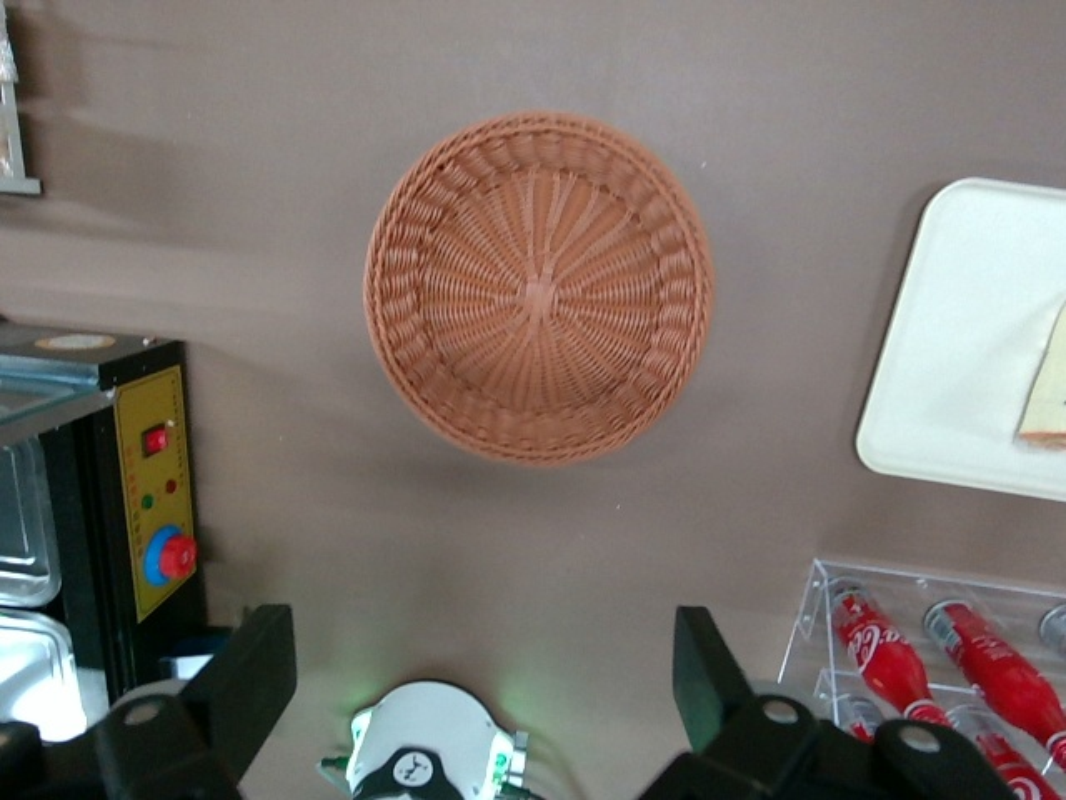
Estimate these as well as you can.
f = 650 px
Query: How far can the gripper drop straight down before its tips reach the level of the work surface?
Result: 461 mm.
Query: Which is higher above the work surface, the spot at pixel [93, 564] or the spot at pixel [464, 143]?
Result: The spot at pixel [93, 564].
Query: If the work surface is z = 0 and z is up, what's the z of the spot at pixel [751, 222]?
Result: 0 mm.
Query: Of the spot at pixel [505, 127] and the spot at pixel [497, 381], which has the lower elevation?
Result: The spot at pixel [497, 381].
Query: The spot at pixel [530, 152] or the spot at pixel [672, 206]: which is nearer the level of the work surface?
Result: The spot at pixel [530, 152].
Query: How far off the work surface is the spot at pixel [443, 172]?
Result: 41 mm.
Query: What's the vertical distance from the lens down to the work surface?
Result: 601 mm.
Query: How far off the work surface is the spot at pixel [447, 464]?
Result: 0 mm.
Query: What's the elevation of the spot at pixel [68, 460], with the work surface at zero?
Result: 137 mm.
